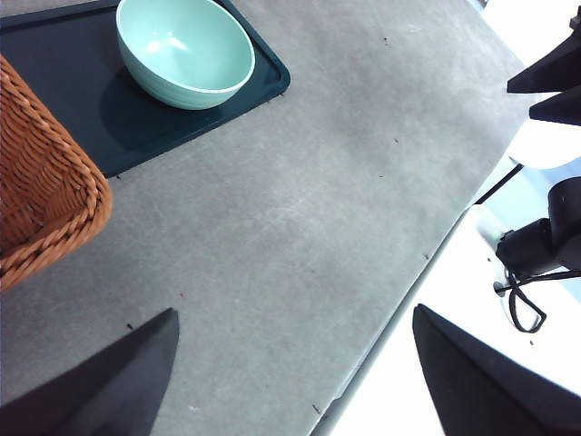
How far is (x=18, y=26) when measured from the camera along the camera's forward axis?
347 mm

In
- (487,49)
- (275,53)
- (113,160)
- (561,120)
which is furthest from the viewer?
(487,49)

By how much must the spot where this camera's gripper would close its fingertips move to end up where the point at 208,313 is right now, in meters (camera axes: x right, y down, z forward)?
(-0.071, 0.045, 0.202)

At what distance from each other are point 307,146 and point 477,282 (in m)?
0.26

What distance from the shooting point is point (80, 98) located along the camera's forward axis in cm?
35.0

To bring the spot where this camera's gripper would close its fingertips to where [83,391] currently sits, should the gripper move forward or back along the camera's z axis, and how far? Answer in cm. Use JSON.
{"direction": "back", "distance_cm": 4.5}

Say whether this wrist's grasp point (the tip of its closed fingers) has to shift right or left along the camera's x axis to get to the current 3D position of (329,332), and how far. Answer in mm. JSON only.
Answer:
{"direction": "right", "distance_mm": 27}

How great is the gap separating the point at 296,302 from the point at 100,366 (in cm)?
28.5

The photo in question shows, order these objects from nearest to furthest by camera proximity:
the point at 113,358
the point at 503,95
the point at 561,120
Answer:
the point at 113,358, the point at 561,120, the point at 503,95

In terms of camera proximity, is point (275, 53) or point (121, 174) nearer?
point (121, 174)

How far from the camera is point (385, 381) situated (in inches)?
14.76

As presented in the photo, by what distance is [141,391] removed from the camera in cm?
9.8

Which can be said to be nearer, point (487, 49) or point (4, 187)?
point (4, 187)

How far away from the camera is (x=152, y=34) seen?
40.5cm

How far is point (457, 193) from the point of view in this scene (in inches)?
21.86

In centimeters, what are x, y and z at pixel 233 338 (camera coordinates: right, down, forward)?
(-5.0, 9.5, 32.6)

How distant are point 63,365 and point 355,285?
0.25 meters

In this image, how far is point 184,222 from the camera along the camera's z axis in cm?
34.9

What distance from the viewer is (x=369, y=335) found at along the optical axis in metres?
0.39

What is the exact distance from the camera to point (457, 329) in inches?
4.10

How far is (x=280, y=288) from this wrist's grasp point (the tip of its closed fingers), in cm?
24.5

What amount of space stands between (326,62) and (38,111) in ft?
1.21

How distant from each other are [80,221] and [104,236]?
6.8 cm

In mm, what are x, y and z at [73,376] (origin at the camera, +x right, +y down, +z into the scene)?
(-46, 32, 84)

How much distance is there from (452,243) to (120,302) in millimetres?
379

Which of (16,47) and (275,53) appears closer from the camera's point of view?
(16,47)

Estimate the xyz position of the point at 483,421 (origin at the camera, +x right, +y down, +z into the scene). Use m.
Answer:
(0.038, 0.041, 0.084)
